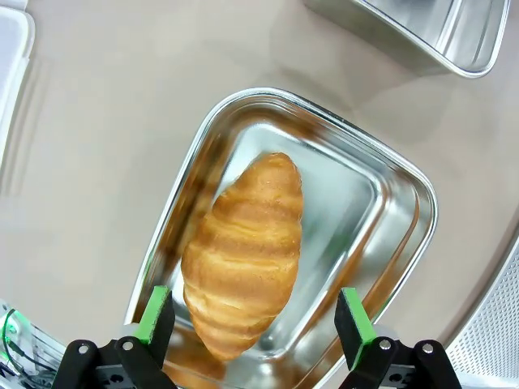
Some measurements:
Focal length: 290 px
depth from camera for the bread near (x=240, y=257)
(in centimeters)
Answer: 15.2 cm
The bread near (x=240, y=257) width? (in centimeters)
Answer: 6.4 cm
